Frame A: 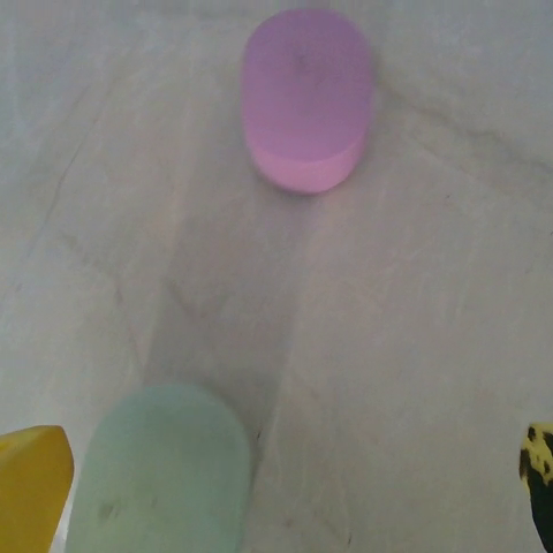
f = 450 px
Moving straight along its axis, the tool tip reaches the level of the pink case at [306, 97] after 8 centimeters.
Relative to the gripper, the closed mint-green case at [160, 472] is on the left.
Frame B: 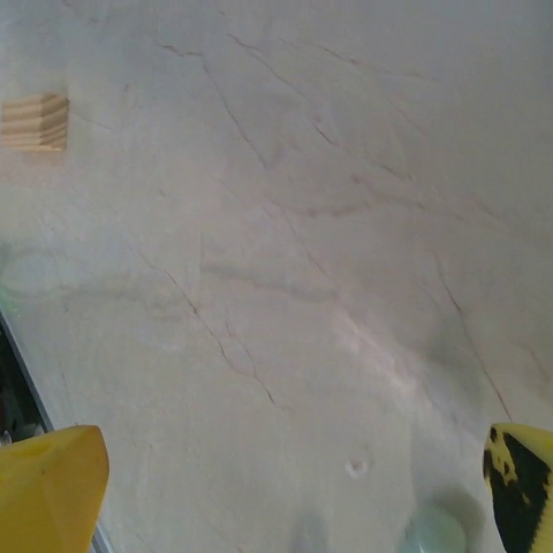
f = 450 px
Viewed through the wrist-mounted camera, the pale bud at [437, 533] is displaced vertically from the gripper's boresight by 4 centimeters down.
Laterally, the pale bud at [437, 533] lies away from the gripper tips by 4 centimeters right.
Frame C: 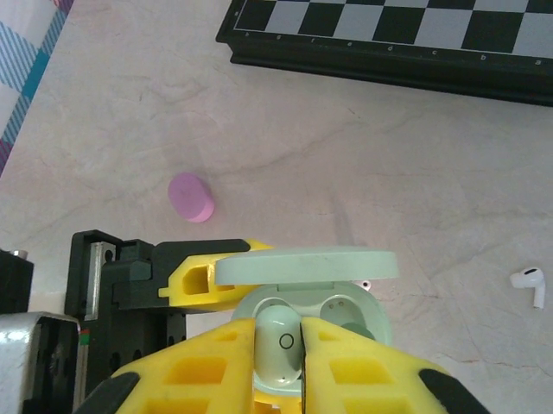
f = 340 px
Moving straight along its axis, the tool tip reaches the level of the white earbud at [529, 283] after 14 centimeters.
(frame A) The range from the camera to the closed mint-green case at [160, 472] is 13 centimeters.
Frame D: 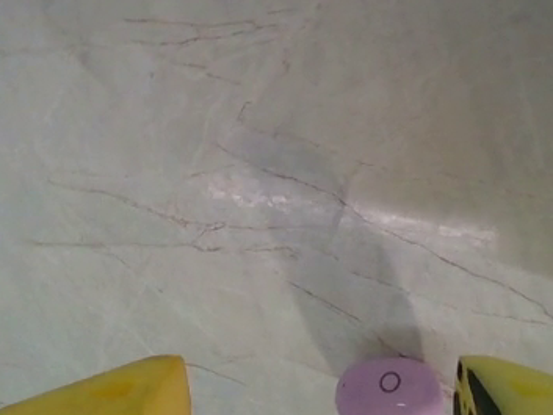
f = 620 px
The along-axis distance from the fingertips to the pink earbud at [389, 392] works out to 2 centimeters.
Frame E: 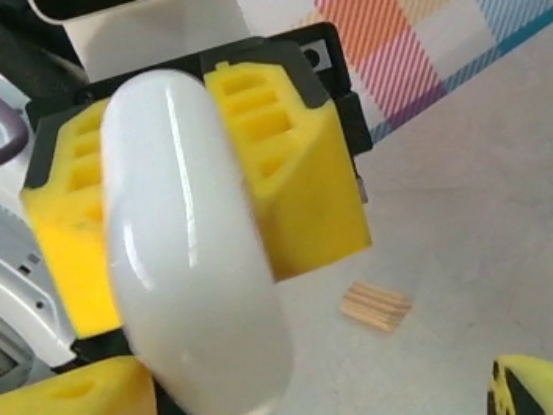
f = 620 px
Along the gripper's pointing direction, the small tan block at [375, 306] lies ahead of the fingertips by 34 centimeters.
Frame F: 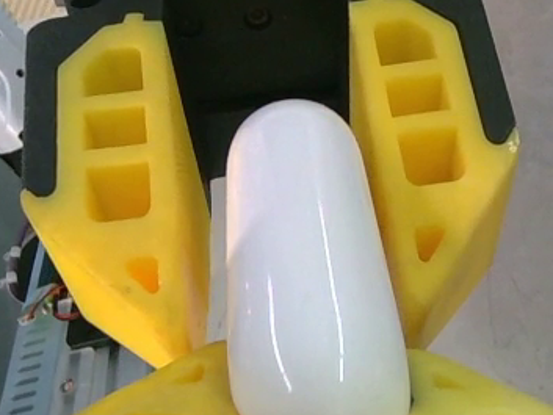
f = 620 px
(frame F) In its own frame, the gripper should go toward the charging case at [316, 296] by 0 centimeters left and 3 centimeters up.
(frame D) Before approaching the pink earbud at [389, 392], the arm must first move 1 centimeter right and 2 centimeters down.
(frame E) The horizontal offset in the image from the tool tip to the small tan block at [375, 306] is 5 centimeters right.
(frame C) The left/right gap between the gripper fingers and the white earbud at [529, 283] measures 20 centimeters right.
